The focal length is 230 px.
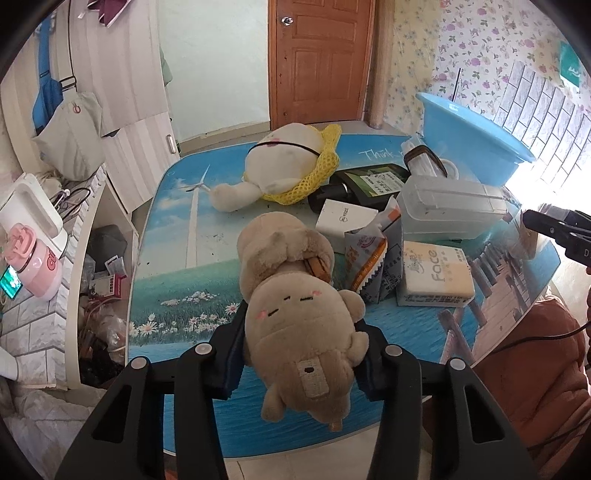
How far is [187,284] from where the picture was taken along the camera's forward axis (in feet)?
0.517

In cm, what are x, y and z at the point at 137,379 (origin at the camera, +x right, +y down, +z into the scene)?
(-5.4, 4.5, 5.3)

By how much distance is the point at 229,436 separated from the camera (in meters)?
0.092

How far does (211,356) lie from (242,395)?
0.060 metres

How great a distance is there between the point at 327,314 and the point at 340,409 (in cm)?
3.8

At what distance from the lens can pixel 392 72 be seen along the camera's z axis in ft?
4.308

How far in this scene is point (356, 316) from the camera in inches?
3.78

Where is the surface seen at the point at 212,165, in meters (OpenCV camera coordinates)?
(-0.109, -0.106, 0.268)

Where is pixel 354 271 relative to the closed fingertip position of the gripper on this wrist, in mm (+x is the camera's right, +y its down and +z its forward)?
(35, -20, 3)

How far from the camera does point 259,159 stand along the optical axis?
177mm

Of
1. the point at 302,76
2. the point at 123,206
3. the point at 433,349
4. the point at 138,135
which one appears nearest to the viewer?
the point at 433,349

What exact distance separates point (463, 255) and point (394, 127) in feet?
6.270

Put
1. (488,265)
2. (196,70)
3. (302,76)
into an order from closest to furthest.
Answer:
(488,265) < (196,70) < (302,76)

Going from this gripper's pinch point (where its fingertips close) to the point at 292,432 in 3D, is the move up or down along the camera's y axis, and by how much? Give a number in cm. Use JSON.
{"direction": "down", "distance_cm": 6.9}

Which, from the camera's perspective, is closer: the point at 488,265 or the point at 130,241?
the point at 488,265

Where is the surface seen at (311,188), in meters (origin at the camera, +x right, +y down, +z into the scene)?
(0.011, -0.045, 0.170)

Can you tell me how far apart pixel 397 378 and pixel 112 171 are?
1031mm

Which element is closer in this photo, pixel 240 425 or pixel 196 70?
pixel 240 425

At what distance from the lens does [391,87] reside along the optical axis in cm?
141.2

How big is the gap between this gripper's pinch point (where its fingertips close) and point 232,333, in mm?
52

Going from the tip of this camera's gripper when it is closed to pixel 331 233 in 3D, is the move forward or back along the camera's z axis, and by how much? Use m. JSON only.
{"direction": "forward", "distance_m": 0.031}

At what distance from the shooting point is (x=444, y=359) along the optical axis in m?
0.118

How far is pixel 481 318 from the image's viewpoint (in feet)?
0.440

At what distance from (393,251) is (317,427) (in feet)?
0.373

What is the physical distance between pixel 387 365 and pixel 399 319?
0.080m

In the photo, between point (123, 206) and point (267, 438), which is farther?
point (123, 206)

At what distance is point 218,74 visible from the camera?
1.075 meters
